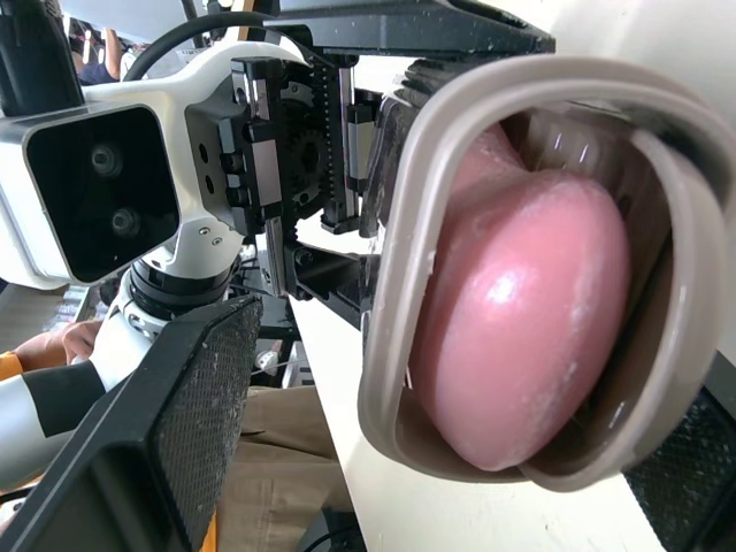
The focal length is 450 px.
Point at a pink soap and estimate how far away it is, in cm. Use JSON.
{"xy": [518, 321], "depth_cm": 5.3}
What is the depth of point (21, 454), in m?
0.260
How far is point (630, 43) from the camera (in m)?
0.135
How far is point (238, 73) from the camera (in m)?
0.125
